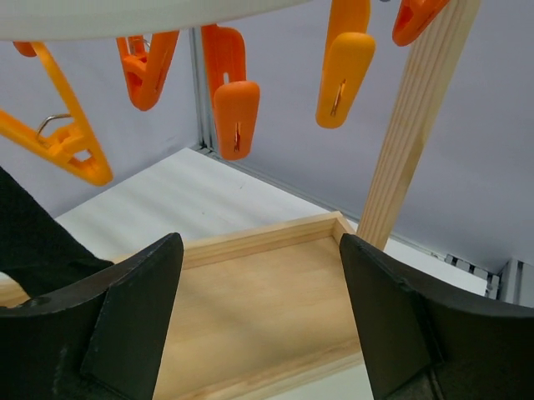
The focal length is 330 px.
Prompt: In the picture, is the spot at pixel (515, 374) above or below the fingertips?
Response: below

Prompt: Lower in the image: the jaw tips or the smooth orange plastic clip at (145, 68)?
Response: the jaw tips

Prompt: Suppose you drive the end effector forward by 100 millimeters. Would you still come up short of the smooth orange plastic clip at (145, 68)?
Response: nope

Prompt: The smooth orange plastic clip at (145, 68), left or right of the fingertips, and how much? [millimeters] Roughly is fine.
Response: left: 55 millimeters

